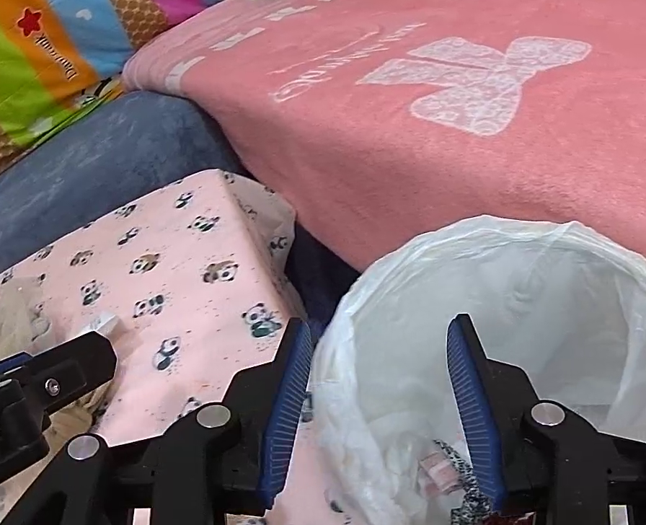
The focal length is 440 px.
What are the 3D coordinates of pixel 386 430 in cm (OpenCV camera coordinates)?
(4.8, 13.6, 34.0)

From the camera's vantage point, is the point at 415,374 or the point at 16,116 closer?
the point at 415,374

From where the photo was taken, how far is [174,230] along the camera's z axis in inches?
18.73

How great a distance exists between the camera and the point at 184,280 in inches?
16.02

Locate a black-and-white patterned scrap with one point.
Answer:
[469,501]

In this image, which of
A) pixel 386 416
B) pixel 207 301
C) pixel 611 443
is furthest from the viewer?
pixel 207 301

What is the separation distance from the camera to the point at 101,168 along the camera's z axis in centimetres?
73.8

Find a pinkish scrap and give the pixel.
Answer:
(437,472)

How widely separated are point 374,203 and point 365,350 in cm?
23.0

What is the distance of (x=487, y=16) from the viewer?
598 millimetres

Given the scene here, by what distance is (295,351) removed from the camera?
0.109m

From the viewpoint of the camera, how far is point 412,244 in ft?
1.062

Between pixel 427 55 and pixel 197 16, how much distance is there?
817 millimetres

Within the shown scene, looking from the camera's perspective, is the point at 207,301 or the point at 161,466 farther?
the point at 207,301

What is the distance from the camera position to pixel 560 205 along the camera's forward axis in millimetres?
305

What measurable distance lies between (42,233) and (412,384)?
655mm

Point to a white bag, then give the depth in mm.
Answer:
(520, 234), 312 mm

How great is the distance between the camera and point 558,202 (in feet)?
1.002

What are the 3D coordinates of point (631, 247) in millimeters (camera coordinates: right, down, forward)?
(219, -6, 266)

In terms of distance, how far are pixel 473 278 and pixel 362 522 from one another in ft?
0.688
